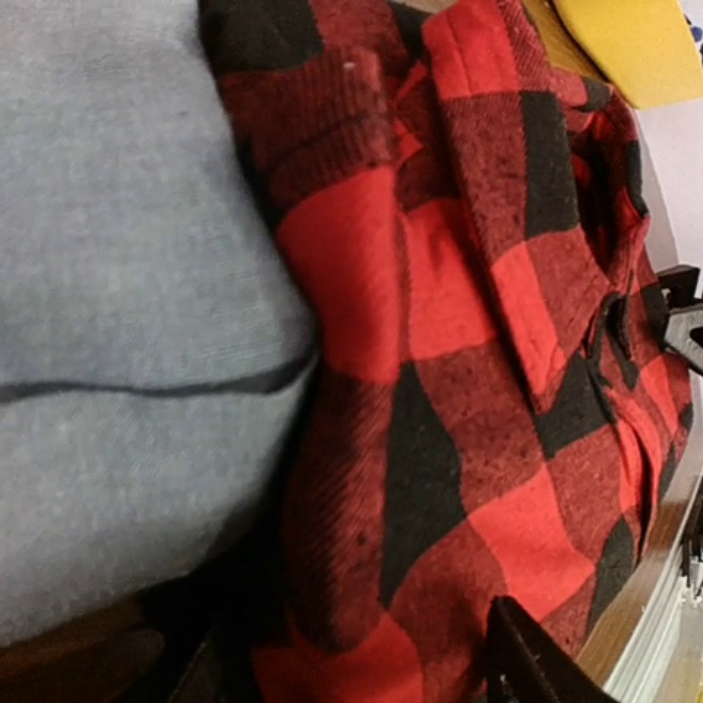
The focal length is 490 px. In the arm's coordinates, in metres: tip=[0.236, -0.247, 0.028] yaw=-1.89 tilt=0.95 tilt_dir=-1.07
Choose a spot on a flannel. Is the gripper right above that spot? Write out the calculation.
Flannel: pixel (445, 182)
Where the gripper would land: (364, 621)
Error right in the image ≈ 0.008 m
Error up in the image ≈ 0.095 m
Image right, in the arm's axes = (cos(yaw), sin(yaw)) = (cos(-1.89), sin(-1.89)) = (-0.314, -0.949)
Image up, in the arm's axes = (-sin(yaw), cos(yaw)) = (0.949, -0.314)
Move = error right × image right + error up × image up = 0.008 × (-0.314, -0.949) + 0.095 × (0.949, -0.314) = (0.088, -0.037) m
New position = tip + move = (0.236, -0.247) + (0.088, -0.037) = (0.324, -0.284) m
Length of the move = √(0.088² + (-0.037)²) = 0.095 m
Lined up (within 0.02 m)? 0.095 ≥ 0.02, so no
